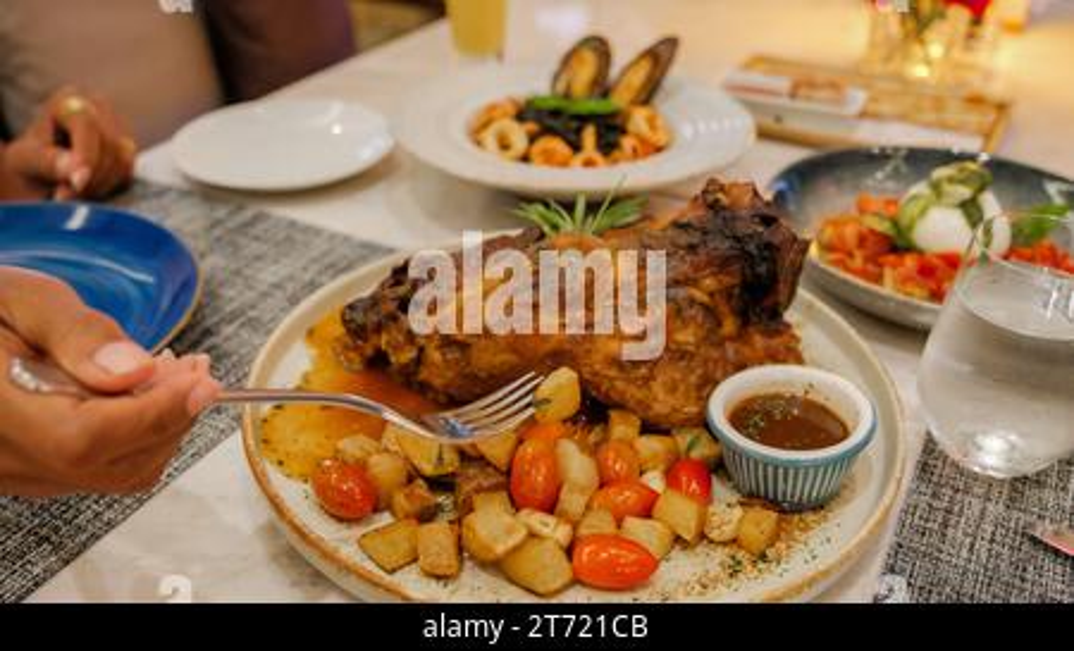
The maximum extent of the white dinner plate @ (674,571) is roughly 294 mm.
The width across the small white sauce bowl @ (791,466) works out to 74 mm.
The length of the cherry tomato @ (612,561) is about 37 mm.
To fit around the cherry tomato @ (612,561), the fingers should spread 23 mm.
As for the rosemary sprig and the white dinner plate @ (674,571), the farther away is the rosemary sprig.
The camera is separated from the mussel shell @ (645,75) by 1071 mm.
